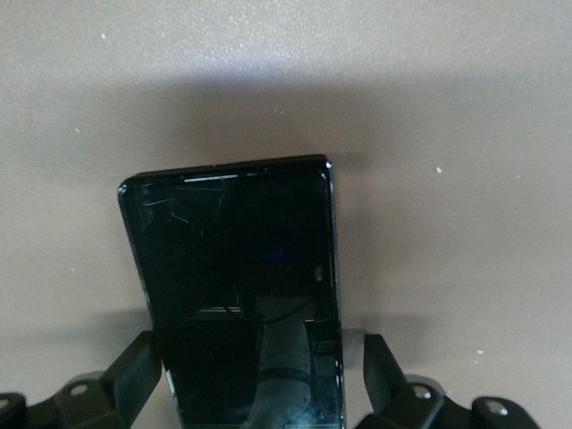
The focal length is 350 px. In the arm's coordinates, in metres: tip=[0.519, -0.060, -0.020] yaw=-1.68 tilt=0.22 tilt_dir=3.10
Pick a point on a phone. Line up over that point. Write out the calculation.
Phone: at (233, 240)
Going straight down, the gripper lands at: (265, 341)
Gap right in the picture ≈ -0.008 m
Gap up in the picture ≈ 0.064 m
Picture right, in the arm's axes = (cos(yaw), sin(yaw)) = (cos(-1.68), sin(-1.68)) = (-0.109, -0.994)
Picture up, in the arm's axes = (-sin(yaw), cos(yaw)) = (0.994, -0.109)
Move = gap right × picture right + gap up × picture up = -0.008 × (-0.109, -0.994) + 0.064 × (0.994, -0.109) = (0.064, 0.001) m
Target = tip + move = (0.519, -0.060) + (0.064, 0.001) = (0.583, -0.059) m
Length of the move = √(0.064² + 0.001²) = 0.064 m
Lined up already (within 0.02 m)? 0.064 ≥ 0.02, so no
